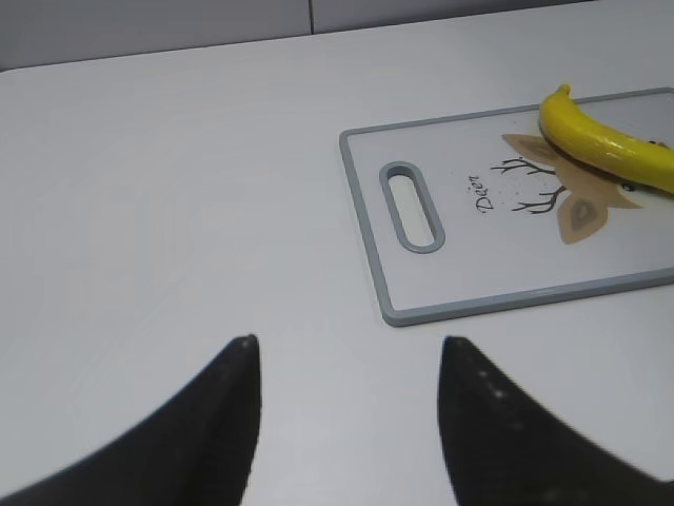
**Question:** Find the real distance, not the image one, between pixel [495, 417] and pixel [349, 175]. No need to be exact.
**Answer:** roughly 395 mm

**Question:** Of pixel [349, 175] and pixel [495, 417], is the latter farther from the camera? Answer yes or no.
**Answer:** No.

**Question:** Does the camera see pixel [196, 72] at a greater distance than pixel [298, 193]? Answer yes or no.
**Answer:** Yes.

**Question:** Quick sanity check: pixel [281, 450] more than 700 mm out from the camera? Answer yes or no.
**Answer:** No.

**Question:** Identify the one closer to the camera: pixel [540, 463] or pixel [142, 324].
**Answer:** That's pixel [540, 463].

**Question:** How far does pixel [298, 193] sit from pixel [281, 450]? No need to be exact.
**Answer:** I'd say 222 mm.

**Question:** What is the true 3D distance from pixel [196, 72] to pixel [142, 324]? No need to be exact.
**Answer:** Best guess: 332 mm.

